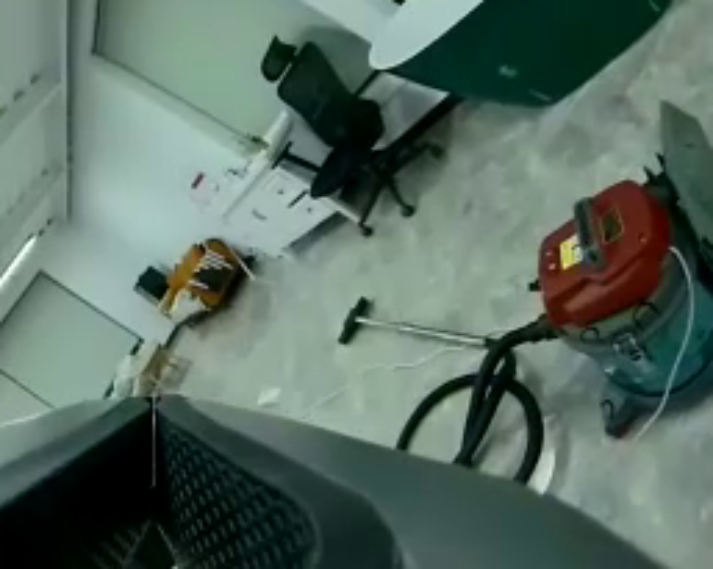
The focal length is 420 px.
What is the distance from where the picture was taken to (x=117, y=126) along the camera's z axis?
3487 millimetres

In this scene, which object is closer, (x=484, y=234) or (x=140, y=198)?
(x=484, y=234)

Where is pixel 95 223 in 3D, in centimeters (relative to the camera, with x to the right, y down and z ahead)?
(-396.4, -87.0, 564.4)

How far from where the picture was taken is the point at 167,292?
5.66 meters

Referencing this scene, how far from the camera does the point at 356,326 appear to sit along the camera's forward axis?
2210 mm

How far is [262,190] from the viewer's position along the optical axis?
9.874 feet

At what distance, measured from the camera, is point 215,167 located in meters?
3.69

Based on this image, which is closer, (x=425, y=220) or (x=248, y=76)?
(x=425, y=220)

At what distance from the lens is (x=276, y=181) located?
2889 millimetres

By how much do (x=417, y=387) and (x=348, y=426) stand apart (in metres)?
0.38

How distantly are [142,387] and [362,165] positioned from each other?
14.258 feet

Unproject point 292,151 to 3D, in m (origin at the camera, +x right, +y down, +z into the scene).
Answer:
(-0.390, -0.894, 2.804)

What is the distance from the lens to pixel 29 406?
5142 millimetres

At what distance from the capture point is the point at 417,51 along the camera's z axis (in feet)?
5.34

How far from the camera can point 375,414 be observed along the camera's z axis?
5.791 ft

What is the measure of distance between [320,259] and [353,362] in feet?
4.16

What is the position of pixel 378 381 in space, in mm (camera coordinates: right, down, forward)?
(100, 400, 1879)

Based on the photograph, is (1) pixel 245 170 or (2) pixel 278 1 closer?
(2) pixel 278 1

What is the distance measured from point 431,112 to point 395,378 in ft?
5.59

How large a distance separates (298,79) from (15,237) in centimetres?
396.4

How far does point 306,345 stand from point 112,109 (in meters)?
2.88

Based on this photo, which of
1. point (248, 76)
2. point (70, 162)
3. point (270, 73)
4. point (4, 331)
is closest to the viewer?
point (270, 73)

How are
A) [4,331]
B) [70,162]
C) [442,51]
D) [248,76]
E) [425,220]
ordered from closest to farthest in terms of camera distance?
[442,51]
[425,220]
[248,76]
[70,162]
[4,331]
